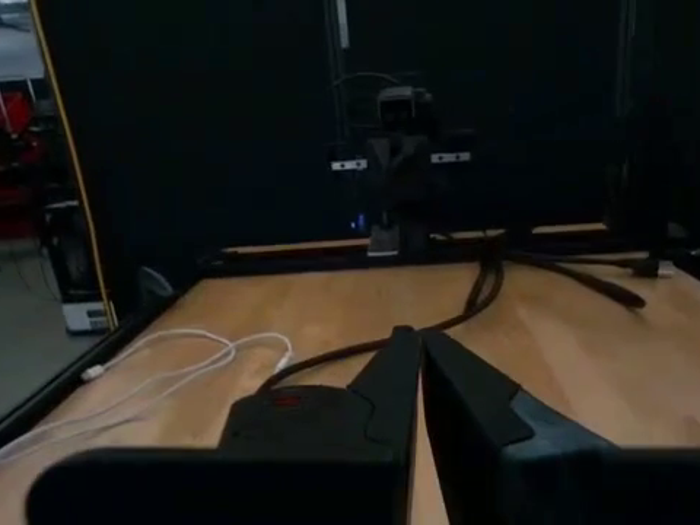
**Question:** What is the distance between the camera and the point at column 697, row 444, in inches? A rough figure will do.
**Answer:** 13 in

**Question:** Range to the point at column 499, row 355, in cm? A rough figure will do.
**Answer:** 48 cm

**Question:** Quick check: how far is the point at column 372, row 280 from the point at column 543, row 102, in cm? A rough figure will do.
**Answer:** 74 cm

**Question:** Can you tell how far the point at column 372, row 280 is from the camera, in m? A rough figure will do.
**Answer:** 0.72 m

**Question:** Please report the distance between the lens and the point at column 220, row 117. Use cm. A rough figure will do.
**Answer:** 126 cm

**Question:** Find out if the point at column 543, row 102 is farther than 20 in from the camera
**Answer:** yes

